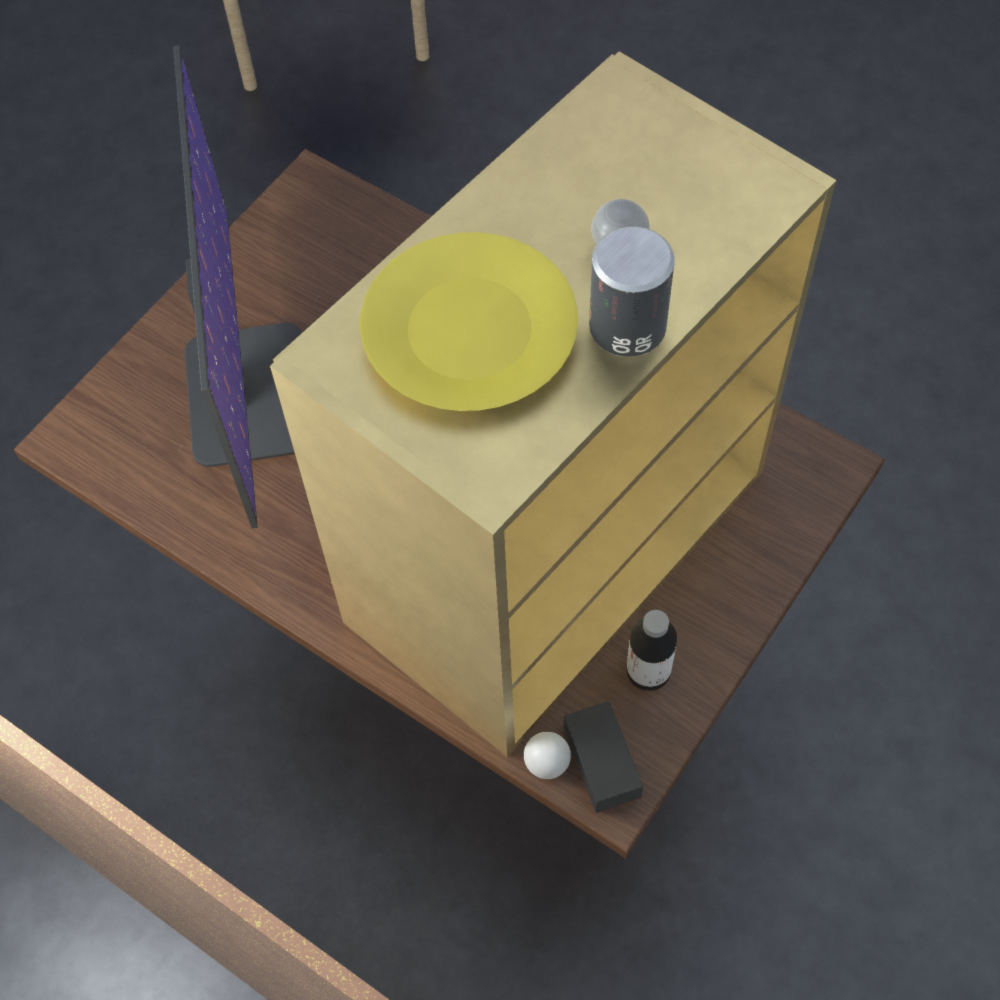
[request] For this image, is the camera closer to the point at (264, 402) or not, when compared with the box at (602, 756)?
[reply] no
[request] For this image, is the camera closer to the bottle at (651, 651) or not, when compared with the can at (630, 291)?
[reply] no
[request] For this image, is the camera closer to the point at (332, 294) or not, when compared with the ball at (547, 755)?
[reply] no
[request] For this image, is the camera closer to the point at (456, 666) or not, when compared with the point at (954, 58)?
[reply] yes
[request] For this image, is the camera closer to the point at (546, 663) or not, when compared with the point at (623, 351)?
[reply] no
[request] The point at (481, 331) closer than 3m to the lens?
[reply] yes
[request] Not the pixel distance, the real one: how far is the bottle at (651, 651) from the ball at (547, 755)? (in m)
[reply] 0.2m
